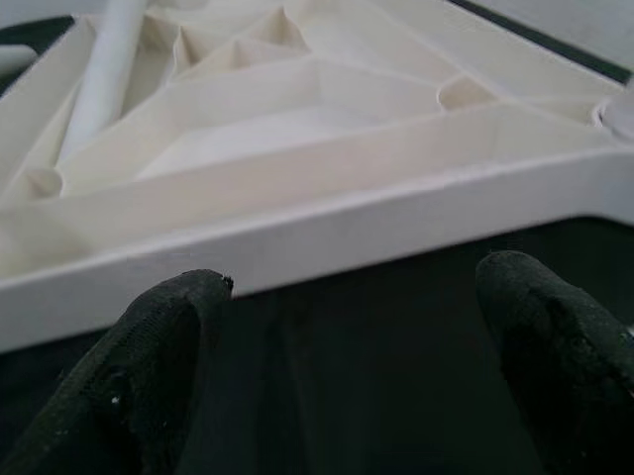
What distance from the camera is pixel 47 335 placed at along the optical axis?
148mm

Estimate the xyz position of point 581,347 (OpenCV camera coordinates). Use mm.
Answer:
(40, 18, 61)

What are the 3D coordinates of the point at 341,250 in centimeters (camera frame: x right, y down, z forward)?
(0.9, 0.7, 15.1)

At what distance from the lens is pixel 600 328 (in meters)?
0.062

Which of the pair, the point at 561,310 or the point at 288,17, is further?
the point at 288,17

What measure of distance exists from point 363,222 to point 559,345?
0.280ft

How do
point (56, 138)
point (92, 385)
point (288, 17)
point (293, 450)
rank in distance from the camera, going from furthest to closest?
point (288, 17)
point (56, 138)
point (293, 450)
point (92, 385)

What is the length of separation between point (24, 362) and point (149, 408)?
0.124 meters

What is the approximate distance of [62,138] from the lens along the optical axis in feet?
0.768

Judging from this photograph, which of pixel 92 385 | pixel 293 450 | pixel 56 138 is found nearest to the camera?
pixel 92 385

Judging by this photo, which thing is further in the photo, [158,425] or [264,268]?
[264,268]

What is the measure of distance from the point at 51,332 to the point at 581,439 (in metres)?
0.163

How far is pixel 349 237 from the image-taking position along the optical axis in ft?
0.486

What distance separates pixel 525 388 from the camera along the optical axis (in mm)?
78

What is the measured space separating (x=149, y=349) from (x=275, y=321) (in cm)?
9.6

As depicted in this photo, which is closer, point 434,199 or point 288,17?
point 434,199

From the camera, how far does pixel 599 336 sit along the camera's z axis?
60 mm

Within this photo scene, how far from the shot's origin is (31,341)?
0.148m

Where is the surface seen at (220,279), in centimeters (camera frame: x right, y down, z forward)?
(-2.3, 1.1, 9.7)

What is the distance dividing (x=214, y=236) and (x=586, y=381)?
110mm

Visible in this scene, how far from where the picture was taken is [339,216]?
0.464 ft

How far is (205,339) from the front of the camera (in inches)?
3.23
